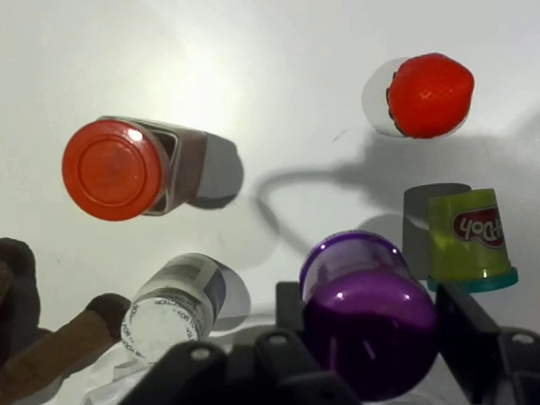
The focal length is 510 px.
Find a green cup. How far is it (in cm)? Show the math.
Position in the image: (468, 249)
Opposite edges: (455, 194), (475, 292)
Size in pixels = √((475 - 455)² + (292 - 194)²) = 100 px
Physical size ≈ 5.6 cm
Distance = focal length × physical size / size in pixels = 510 × 5.6 / 100 = 28.6 cm
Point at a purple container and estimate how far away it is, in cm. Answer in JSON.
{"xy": [369, 309], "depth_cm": 15.5}
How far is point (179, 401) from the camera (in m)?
0.101
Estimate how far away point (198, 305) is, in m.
0.268
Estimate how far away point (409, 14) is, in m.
0.300
